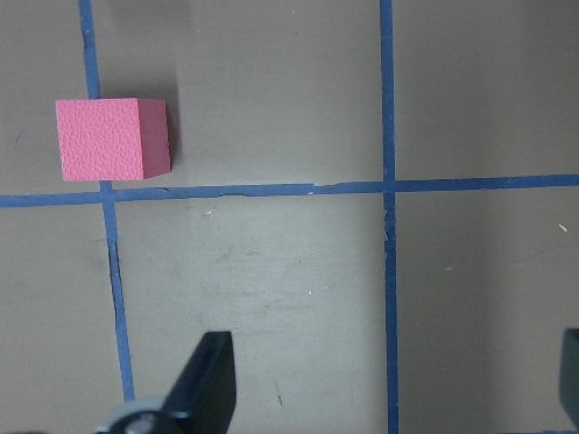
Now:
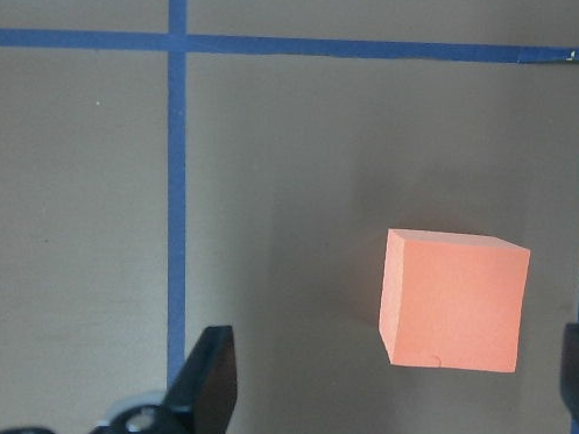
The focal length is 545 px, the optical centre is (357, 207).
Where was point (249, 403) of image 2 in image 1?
[439, 145]
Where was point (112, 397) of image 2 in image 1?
[344, 145]
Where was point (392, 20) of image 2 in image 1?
out of view
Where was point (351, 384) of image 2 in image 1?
[510, 130]
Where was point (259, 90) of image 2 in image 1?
out of view
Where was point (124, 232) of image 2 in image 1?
[349, 24]
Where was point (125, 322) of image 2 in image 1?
[351, 90]
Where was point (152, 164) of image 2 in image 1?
out of view
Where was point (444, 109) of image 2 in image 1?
out of view
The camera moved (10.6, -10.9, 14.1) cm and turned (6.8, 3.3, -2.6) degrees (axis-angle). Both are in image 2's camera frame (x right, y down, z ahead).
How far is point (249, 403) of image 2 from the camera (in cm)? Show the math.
Same point in image 1: (439, 145)
Lens distortion: small
With the camera's turn undone = (439, 145) rotated by (-6.8, -3.3, 2.6) degrees = (408, 213)
Shift in y = 213 - 403 = -190 px
Pixels from centre = 213 - 207 = 6 px
Depth = (focal length * move down - pixels from centre * move ahead) / shift = (545 * (-10.9) - 6 * 14.1) / (-190) = (-5940.5 - 84.6) / (-190) = -6025.1 / (-190) = 31.7 cm
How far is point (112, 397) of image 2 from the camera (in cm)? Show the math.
Same point in image 1: (344, 145)
Lens distortion: small
With the camera's turn undone = (344, 145) rotated by (-6.8, -3.3, 2.6) degrees = (314, 209)
Shift in x = 314 - 112 = 202 px
Pixels from centre = 314 - 357 = -43 px
Depth = (focal length * move right - pixels from centre * move ahead) / shift = (545 * 10.6 - (-43) * 14.1) / 202 = (5777 - (-606.3)) / 202 = 6383.3 / 202 = 31.6 cm
